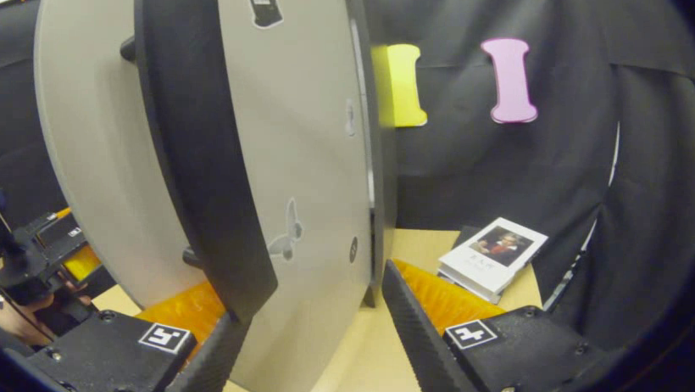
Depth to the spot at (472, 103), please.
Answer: About 687 millimetres
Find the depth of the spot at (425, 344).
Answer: About 86 millimetres
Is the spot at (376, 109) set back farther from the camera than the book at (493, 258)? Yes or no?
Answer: No
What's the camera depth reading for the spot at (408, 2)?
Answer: About 602 millimetres
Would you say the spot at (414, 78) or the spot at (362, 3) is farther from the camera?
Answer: The spot at (414, 78)
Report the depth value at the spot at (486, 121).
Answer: About 694 millimetres
